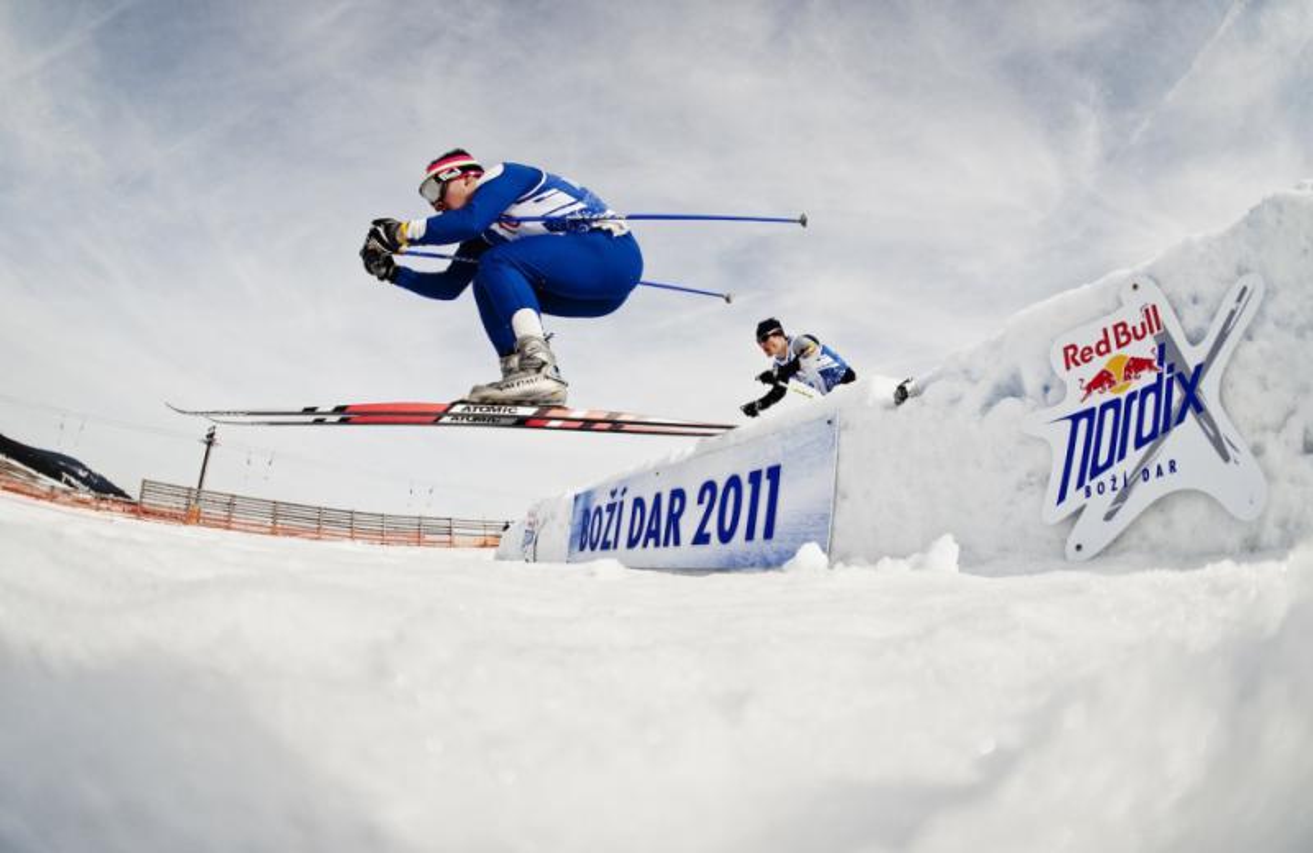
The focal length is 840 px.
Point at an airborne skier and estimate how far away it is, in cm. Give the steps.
Position in the image: (514, 263)
Edges: (422, 194), (603, 315)
Size in the image = √((603 − 422)² + (315 − 194)²) = 218 px
Actual size ≈ 68.8 cm
Depth = focal length × actual size ÷ size in the image = 840 × 68.8 ÷ 218 = 265.1 cm
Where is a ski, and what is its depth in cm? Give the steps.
Position in the image: (457, 415)
Edges: (171, 405), (732, 425)
Size in the image = √((732 − 171)² + (425 − 405)²) = 561 px
Actual size ≈ 197.4 cm
Depth = focal length × actual size ÷ size in the image = 840 × 197.4 ÷ 561 = 295.6 cm
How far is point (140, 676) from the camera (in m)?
0.809
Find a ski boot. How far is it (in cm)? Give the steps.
Position in the image: (526, 378)
Edges: (466, 399), (555, 364)
Size in the image = √((555 − 466)² + (399 − 364)²) = 96 px
Actual size ≈ 29.9 cm
Depth = focal length × actual size ÷ size in the image = 840 × 29.9 ÷ 96 = 261.6 cm
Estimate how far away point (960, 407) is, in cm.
170.4
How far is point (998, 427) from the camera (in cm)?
162.4
